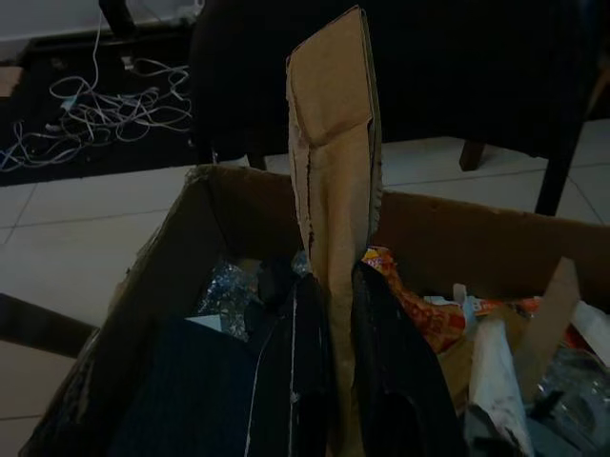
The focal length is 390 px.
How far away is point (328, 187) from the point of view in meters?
0.119

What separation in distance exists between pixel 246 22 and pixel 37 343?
1.521ft

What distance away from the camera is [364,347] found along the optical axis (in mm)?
77

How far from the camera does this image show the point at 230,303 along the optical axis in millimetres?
446

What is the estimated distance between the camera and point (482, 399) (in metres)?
0.308

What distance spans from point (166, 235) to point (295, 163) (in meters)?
0.307

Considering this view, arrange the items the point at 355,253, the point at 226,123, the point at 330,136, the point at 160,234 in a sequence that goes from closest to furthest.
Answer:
1. the point at 355,253
2. the point at 330,136
3. the point at 160,234
4. the point at 226,123

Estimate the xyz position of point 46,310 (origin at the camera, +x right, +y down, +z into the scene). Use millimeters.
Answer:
(-332, 107, 510)

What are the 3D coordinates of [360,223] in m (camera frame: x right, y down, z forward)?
(0.015, -0.001, 0.105)

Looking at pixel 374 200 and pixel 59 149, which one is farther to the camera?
pixel 59 149

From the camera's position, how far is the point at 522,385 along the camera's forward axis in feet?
1.108

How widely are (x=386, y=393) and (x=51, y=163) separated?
5.051 feet

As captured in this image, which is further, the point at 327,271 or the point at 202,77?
the point at 202,77

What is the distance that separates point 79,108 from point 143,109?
9.66 inches

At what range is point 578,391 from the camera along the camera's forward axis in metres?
0.344

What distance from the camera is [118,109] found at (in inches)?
56.97

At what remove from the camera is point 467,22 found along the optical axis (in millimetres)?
379

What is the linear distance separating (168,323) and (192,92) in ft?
0.905

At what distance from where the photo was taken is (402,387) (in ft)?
0.215

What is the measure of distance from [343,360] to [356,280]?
0.062 ft

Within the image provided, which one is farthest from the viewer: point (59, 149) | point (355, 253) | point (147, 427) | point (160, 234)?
point (59, 149)

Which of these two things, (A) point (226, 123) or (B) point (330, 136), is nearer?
(B) point (330, 136)

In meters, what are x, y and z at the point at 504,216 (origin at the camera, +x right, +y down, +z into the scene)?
(0.186, -0.010, 0.365)
